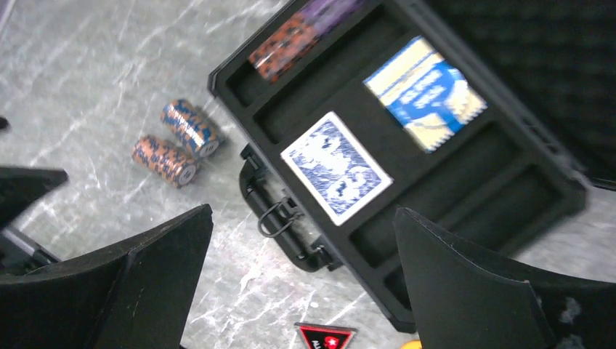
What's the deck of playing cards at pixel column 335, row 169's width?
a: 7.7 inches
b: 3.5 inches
b: 3.5 inches
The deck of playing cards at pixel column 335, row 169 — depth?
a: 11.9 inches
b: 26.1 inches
a: 11.9 inches
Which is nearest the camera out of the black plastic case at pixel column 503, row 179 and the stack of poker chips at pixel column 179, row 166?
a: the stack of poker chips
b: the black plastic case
b: the black plastic case
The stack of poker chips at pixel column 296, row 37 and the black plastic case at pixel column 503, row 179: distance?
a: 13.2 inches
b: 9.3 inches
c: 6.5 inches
b: 9.3 inches
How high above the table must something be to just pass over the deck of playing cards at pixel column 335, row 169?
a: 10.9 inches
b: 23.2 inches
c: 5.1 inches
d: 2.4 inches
d: 2.4 inches
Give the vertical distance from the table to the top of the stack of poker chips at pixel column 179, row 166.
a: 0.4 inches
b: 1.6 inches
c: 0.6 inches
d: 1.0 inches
b: 1.6 inches
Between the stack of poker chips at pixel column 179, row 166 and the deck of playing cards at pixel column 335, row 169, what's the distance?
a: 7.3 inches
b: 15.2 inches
a: 7.3 inches
